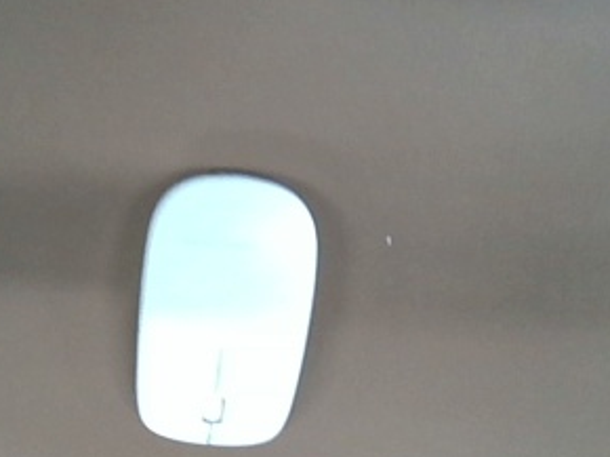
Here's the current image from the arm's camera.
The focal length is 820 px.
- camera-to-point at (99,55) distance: 10 in
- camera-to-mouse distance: 11 in
